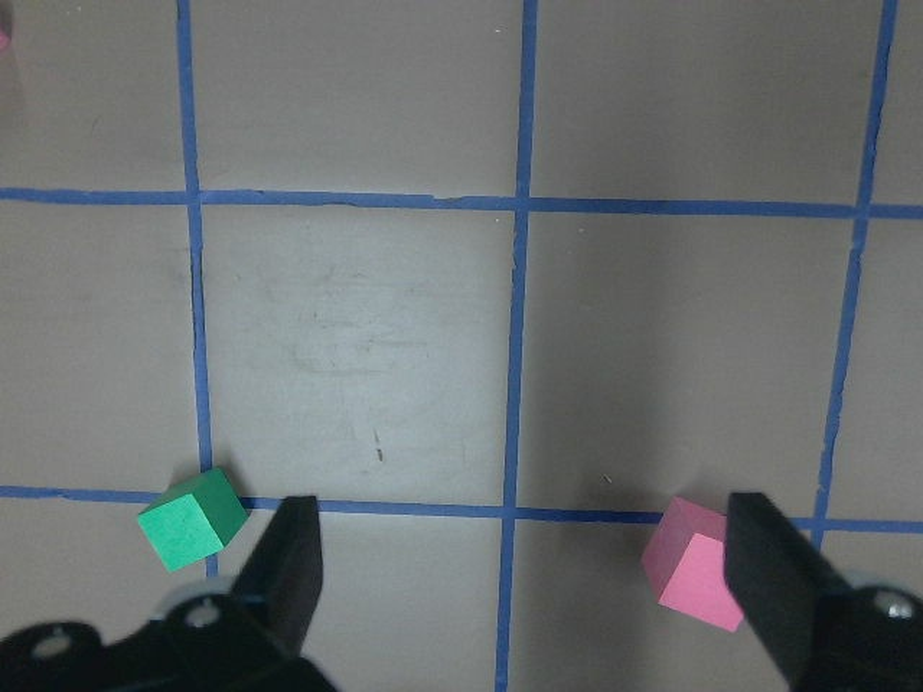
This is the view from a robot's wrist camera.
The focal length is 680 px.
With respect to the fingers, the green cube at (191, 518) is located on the left.
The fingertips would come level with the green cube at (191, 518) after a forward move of 30.1 cm.
